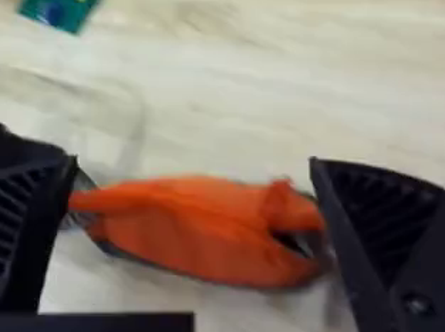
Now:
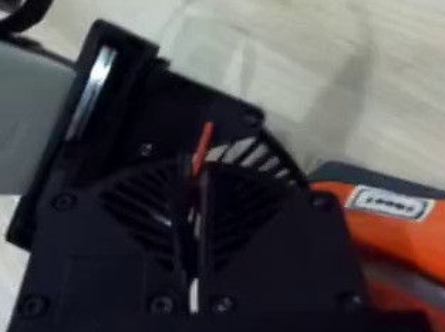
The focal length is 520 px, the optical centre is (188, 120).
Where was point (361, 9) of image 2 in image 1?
[138, 97]
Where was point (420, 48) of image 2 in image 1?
[167, 112]
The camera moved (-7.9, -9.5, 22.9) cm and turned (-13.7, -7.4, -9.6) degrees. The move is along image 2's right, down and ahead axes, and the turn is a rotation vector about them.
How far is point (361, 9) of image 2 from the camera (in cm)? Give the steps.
In image 1: (138, 97)
Lens distortion: small
Without the rotation = (138, 97) rotated by (13.7, 7.4, 9.6) degrees = (220, -33)
Shift in x = 220 - 361 = -141 px
Pixels from centre = 220 - 188 = 32 px
Depth = (focal length × move right - pixels from centre × move ahead) / shift = (520 × (-7.9) - 32 × 22.9) / (-141) = (-4108 - 732.8) / (-141) = -4840.8 / (-141) = 34.3 cm
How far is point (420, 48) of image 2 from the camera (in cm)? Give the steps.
In image 1: (167, 112)
Lens distortion: small
Without the rotation = (167, 112) rotated by (13.7, 7.4, 9.6) degrees = (247, -13)
Shift in x = 247 - 420 = -173 px
Pixels from centre = 247 - 188 = 59 px
Depth = (focal length × move right - pixels from centre × move ahead) / shift = (520 × (-7.9) - 59 × 22.9) / (-173) = (-4108 - 1351.1) / (-173) = -5459.1 / (-173) = 31.6 cm
